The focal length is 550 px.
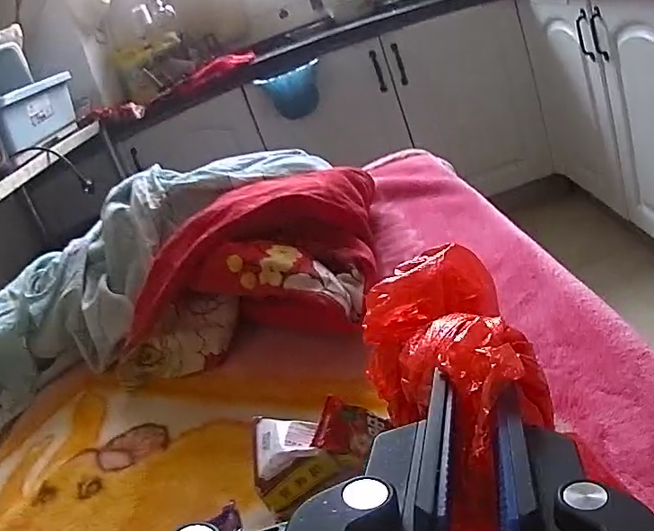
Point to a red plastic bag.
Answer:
(451, 327)

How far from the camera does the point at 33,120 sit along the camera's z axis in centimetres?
126.7

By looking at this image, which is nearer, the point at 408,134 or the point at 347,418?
the point at 347,418

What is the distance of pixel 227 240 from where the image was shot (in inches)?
18.35

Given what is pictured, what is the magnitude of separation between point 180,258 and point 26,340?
268 millimetres

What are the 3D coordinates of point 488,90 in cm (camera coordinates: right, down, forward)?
(46.8, -53.0, 154.4)

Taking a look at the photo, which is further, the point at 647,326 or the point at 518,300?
the point at 647,326

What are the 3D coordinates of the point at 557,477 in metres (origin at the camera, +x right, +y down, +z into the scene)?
(0.036, 0.035, 0.079)

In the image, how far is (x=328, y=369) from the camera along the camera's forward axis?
1.355ft

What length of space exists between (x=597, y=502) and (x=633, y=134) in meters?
1.24

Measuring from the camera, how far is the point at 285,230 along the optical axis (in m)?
0.47

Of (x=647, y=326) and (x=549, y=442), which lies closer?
(x=549, y=442)

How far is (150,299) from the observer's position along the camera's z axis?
0.49 m

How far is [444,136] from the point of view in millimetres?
1609

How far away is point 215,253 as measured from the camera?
1.517 feet

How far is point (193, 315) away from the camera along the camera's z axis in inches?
19.73

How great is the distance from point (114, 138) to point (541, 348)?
151.5 cm

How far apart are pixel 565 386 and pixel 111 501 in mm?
339
